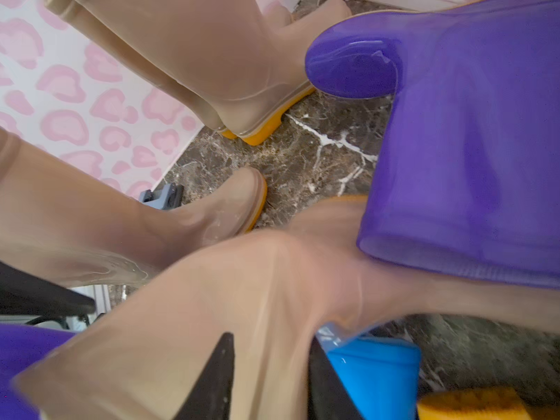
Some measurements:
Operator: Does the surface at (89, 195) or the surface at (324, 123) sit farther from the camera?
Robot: surface at (324, 123)
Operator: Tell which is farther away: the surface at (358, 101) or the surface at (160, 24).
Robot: surface at (358, 101)
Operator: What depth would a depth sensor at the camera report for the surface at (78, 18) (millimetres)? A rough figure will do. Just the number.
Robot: 213
